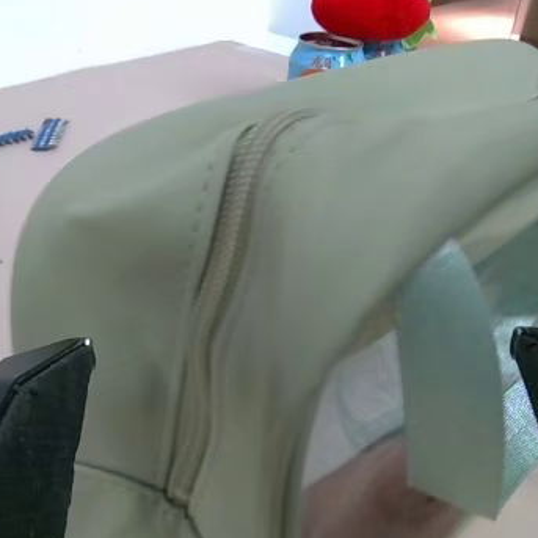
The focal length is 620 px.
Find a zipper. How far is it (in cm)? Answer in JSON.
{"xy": [253, 151], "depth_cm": 11.1}
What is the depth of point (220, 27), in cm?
79.7
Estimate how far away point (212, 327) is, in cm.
11.7
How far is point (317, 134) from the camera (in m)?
0.112
